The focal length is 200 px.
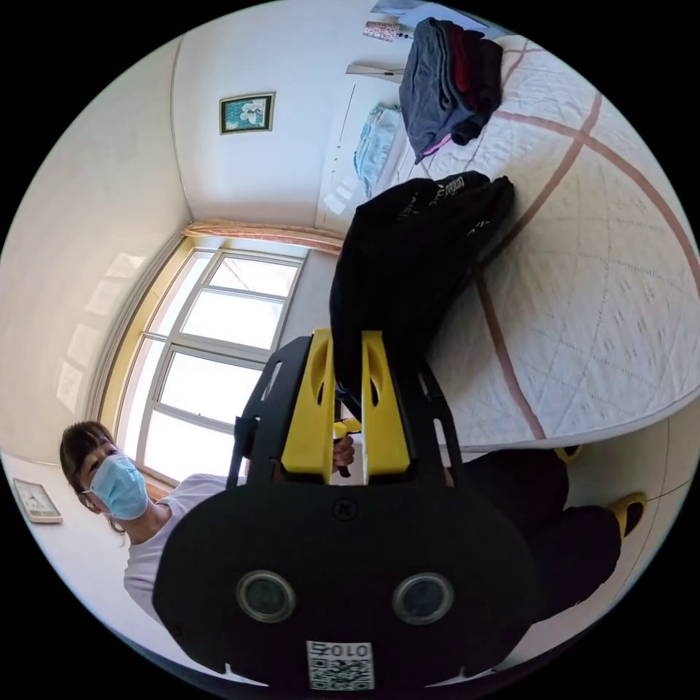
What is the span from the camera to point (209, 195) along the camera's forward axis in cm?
155.1

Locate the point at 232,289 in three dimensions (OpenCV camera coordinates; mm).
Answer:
(-1402, -807, 2120)

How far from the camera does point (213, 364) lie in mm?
1779

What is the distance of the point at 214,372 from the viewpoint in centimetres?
175.8

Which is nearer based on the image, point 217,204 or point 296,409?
point 296,409

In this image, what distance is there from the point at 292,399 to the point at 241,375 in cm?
203.6

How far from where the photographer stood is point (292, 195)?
1.759 m

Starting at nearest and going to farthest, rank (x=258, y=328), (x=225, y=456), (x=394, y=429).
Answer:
(x=394, y=429), (x=225, y=456), (x=258, y=328)

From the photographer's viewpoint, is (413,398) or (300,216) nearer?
(413,398)

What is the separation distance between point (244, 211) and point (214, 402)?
84.99 inches

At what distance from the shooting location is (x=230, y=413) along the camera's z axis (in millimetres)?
1662

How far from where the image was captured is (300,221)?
2084 millimetres

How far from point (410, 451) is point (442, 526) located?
0.027 meters

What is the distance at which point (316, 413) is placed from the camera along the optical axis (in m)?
0.075

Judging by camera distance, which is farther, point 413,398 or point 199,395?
point 199,395

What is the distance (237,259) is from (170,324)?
119.6cm

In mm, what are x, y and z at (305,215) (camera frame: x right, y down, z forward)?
(-533, -1648, 2019)

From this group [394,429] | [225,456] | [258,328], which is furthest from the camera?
[258,328]

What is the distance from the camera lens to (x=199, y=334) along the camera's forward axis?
5.999ft

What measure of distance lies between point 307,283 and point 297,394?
2.382 meters

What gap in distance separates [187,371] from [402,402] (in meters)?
2.312

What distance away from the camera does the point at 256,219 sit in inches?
78.81

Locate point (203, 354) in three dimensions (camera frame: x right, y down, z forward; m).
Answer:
(-1.492, -0.033, 1.763)
